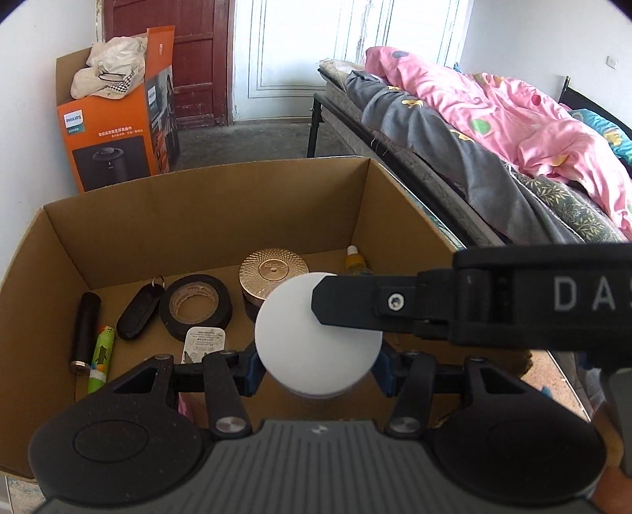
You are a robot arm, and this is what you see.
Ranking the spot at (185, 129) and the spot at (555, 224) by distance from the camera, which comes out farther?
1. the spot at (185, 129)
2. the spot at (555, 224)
1
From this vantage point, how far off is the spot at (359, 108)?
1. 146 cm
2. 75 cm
2
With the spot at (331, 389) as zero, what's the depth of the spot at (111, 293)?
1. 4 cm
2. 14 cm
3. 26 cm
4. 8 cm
2
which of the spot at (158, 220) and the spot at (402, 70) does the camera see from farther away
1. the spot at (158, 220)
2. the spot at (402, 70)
2
